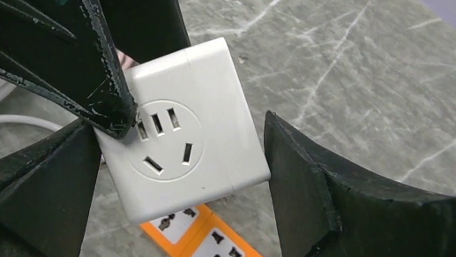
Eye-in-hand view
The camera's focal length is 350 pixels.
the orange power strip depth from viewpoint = 28 cm
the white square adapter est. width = 6 cm
